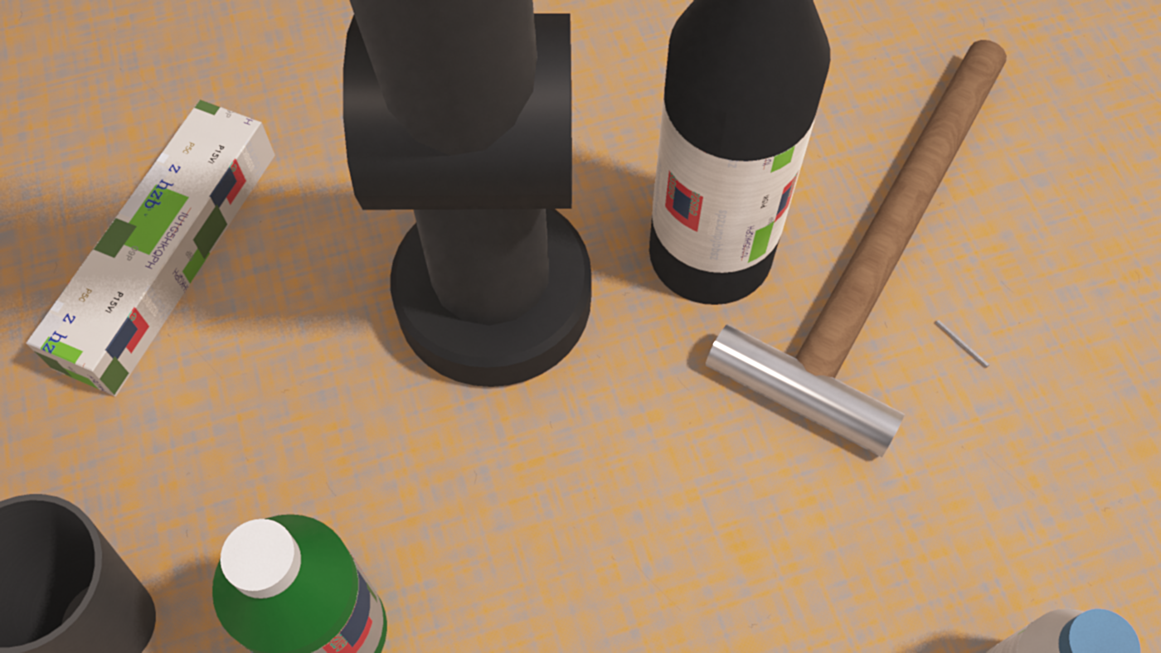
In the comparison between the hammer at (864,279) and the bottle at (295,590), the closer to the camera is the bottle.
The range from the camera to the box at (153,249) is 27 in.
Along the camera's viewing axis, the spot at pixel (19,207) is 29 in out.
Measured from the camera, the spot at pixel (175,136) is 28 in away.
The distance from the camera to the spot at pixel (79,379) is 26 in.
The estimated depth of the spot at pixel (728,297) from the camera is 27 in.
